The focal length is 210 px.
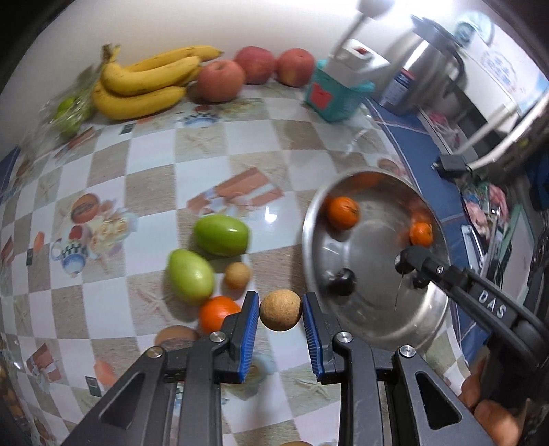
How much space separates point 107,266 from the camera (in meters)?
0.170

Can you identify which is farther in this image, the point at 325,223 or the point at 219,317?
the point at 325,223

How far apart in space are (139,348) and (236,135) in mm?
275

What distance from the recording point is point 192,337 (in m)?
0.173

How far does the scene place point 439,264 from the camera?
0.121 m

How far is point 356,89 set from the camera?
0.225 meters

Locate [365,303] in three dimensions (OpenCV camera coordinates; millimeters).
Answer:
(100, 71, 220)

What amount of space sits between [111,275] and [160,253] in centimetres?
6.4

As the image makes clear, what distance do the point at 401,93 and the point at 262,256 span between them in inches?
17.81

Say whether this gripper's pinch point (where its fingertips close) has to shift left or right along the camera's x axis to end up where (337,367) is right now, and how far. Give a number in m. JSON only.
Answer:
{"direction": "right", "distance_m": 0.022}

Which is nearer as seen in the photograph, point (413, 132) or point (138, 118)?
point (138, 118)

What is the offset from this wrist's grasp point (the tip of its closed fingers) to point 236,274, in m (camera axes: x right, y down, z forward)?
(-0.036, -0.006, 0.049)

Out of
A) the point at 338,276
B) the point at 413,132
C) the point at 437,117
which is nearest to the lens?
the point at 338,276

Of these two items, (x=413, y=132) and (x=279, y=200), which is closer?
(x=279, y=200)

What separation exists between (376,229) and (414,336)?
149 mm

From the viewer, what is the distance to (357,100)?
0.840 feet

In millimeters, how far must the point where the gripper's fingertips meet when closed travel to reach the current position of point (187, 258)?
86

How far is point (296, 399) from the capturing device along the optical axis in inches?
6.79

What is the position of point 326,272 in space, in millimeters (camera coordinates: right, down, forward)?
(51, 33, 220)

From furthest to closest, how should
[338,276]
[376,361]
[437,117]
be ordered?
[437,117], [338,276], [376,361]

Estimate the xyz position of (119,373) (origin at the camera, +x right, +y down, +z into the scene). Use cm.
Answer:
(-16.4, 13.6, 13.9)

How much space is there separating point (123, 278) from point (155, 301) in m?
0.045

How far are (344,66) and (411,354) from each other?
292 mm

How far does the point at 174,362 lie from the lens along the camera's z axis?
0.214ft

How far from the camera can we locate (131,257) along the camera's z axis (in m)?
0.180

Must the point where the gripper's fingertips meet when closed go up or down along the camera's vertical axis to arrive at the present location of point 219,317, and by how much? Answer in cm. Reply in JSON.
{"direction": "down", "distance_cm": 2.5}

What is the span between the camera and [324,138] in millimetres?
279
